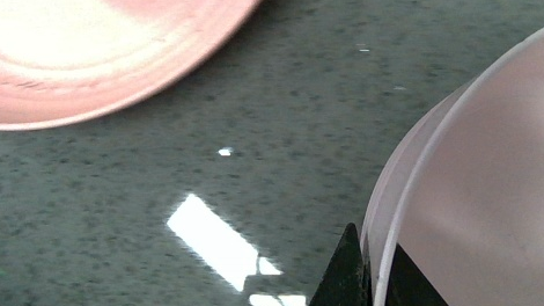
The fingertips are 8.9 cm off the work surface.
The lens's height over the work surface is 19.2 cm.
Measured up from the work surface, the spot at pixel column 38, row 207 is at 0.0 cm.
